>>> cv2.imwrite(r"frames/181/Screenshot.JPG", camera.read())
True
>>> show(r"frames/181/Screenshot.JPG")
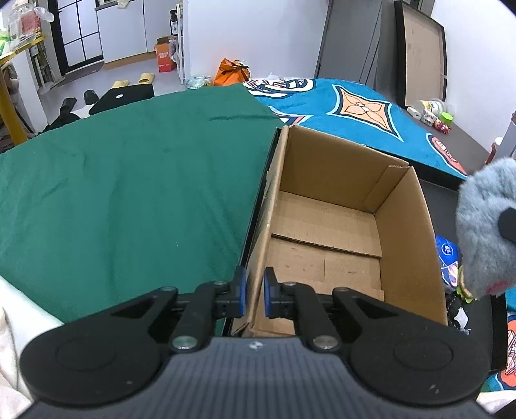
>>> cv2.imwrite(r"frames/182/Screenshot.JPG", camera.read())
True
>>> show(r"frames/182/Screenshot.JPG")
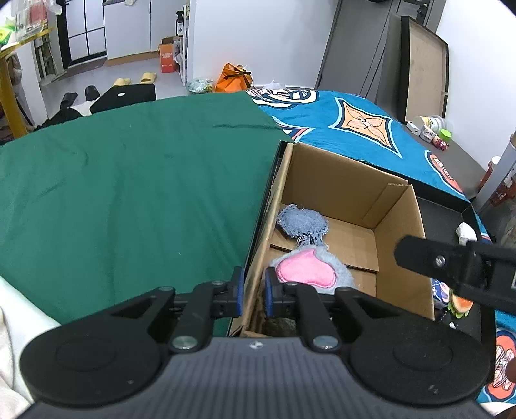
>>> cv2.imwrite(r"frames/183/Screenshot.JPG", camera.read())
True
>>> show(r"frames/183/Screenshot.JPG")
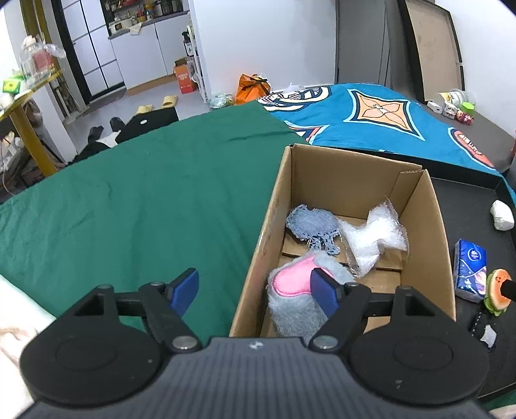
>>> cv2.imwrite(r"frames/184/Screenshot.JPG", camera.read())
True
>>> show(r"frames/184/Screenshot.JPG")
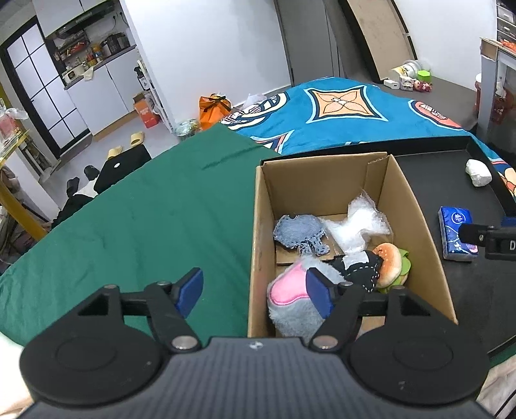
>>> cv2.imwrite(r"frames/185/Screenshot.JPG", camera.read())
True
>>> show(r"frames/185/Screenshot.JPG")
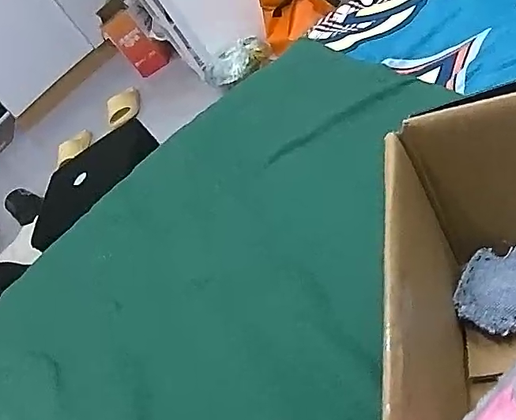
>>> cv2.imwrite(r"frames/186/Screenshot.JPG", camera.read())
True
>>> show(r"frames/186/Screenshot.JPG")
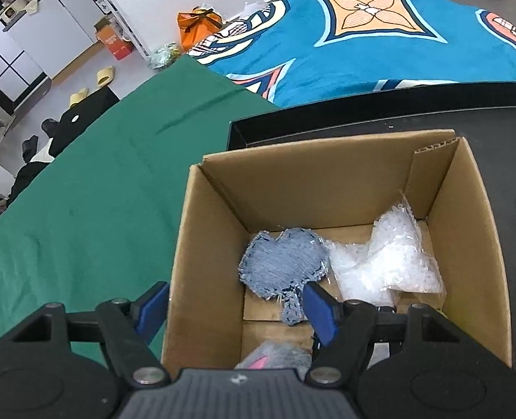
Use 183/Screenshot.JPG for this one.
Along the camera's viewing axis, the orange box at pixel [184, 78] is 1612 mm out.
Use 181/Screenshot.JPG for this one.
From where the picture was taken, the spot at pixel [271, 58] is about 1251 mm away.
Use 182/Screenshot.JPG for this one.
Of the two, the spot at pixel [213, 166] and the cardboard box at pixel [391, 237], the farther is the spot at pixel [213, 166].
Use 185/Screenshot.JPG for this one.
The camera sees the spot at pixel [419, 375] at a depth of 168 mm.
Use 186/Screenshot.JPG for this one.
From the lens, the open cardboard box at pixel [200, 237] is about 152 mm away.
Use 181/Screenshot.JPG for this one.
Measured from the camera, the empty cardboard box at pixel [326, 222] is 257 mm away.
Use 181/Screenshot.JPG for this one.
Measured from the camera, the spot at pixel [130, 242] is 244 mm away.
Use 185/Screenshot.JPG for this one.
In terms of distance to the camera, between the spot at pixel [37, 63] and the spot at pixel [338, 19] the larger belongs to the spot at pixel [37, 63].
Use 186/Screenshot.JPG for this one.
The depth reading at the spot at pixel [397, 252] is 149 mm.
